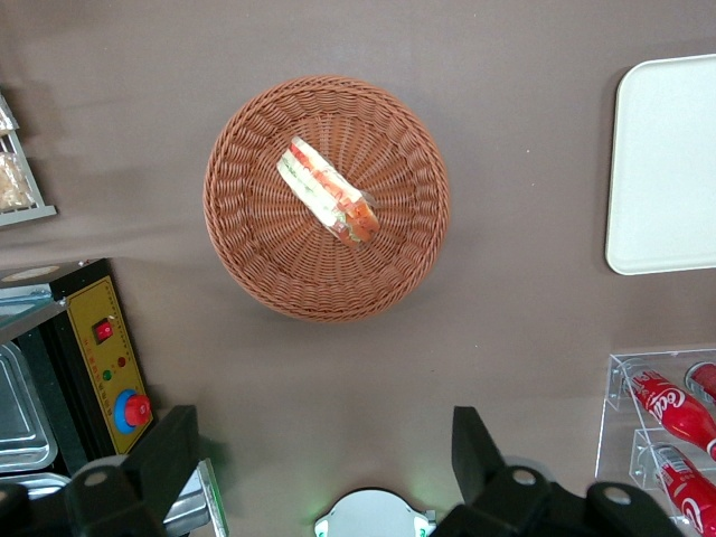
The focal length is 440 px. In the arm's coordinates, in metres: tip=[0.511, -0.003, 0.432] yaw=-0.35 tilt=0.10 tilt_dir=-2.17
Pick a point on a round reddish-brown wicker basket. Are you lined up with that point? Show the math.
Round reddish-brown wicker basket: pixel (274, 246)
Spot straight below the gripper: (355, 243)
Offset right in the picture ≈ -0.109 m
Offset up in the picture ≈ -0.020 m
Picture right, in the arm's axes = (cos(yaw), sin(yaw)) = (cos(-0.35), sin(-0.35)) = (0.939, -0.343)
Picture up, in the arm's axes = (-sin(yaw), cos(yaw)) = (0.343, 0.939)
Move = offset right × picture right + offset up × picture up = -0.109 × (0.939, -0.343) + (-0.020) × (0.343, 0.939) = (-0.109, 0.019) m
New position = tip + move = (0.511, -0.003) + (-0.109, 0.019) = (0.402, 0.016) m
Length of the move = √((-0.109)² + 0.019²) = 0.111 m
Lined up (within 0.02 m)? 0.111 ≥ 0.02, so no
